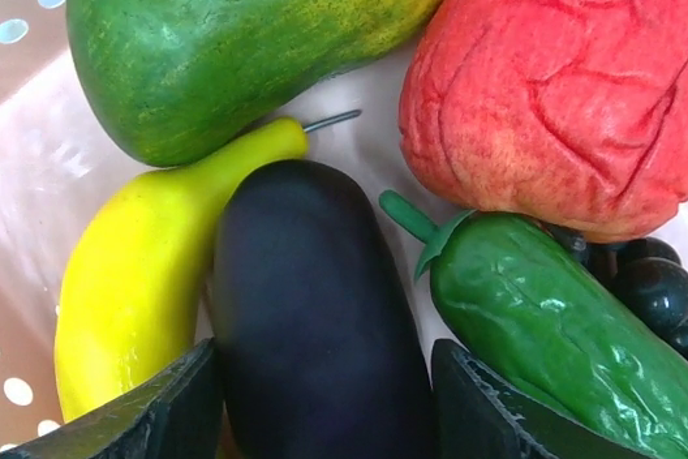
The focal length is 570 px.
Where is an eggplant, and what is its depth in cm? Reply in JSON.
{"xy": [330, 404], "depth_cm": 12.0}
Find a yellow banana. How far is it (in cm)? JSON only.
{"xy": [142, 254], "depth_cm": 13.8}
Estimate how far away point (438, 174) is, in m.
0.12
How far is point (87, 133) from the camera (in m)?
0.17
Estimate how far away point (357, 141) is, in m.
0.17
